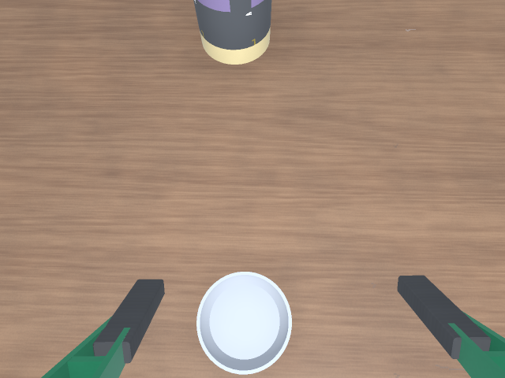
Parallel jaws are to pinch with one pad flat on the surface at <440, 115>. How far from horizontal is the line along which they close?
90°.

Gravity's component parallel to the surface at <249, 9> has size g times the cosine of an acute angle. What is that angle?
0°.

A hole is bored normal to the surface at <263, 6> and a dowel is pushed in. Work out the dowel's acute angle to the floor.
0°.

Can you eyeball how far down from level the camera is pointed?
68°.

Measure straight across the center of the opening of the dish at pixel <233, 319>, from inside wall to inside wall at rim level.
4.8 centimeters.

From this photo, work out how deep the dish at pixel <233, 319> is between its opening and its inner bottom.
0.7 centimeters.

